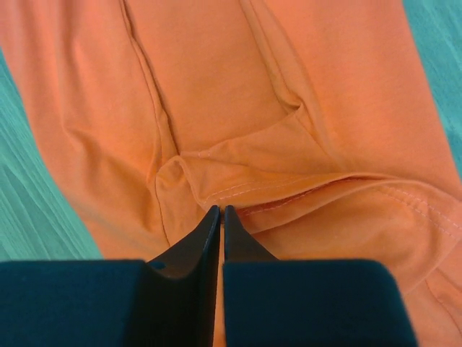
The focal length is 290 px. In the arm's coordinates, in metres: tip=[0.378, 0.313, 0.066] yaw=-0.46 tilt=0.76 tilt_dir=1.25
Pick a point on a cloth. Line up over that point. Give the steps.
Cloth: at (292, 115)
Where the gripper would land: (228, 203)
Offset right in the image ≈ 0.037 m
Offset up in the image ≈ 0.052 m
Image right, in the arm's axes = (cos(yaw), sin(yaw)) = (cos(-0.46), sin(-0.46)) = (0.896, -0.444)
Image up, in the arm's axes = (-sin(yaw), cos(yaw)) = (0.444, 0.896)
Move = offset right × image right + offset up × image up = 0.037 × (0.896, -0.444) + 0.052 × (0.444, 0.896) = (0.056, 0.030) m
Target = tip + move = (0.378, 0.313) + (0.056, 0.030) = (0.434, 0.343) m
Length of the move = √(0.056² + 0.030²) = 0.064 m
Lined up before moving (within 0.02 m)? 0.064 ≥ 0.02, so no
